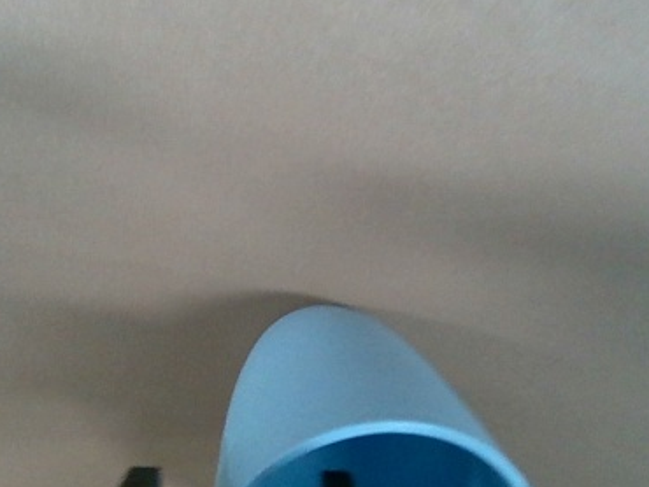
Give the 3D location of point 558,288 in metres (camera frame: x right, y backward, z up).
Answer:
(0.084, -0.250, -0.016)

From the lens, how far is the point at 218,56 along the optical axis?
0.215 m

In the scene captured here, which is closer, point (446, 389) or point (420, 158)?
point (446, 389)

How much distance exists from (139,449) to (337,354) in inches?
4.24

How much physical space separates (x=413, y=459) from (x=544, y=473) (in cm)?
8.8

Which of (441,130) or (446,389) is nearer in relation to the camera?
(446,389)

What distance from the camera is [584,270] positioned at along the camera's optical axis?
249mm

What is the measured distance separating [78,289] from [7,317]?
0.027m

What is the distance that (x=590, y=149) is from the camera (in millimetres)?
237

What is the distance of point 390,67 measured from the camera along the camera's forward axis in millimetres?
222

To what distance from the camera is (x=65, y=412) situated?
242mm

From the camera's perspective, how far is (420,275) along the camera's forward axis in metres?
0.242

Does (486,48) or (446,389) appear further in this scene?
(486,48)

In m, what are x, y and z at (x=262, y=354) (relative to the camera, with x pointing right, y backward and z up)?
(-0.020, -0.215, -0.036)

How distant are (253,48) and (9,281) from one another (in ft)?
0.374

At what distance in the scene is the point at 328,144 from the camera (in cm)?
22.6

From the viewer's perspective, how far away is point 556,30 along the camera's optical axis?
225 millimetres
